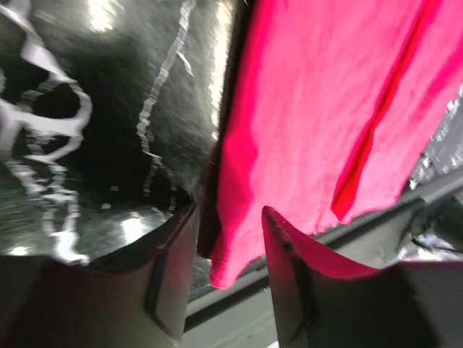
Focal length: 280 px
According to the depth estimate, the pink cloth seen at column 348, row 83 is 16.4 centimetres from the camera.
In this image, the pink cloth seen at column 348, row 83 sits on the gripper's right.
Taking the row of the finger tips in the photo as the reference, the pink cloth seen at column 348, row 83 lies above it.
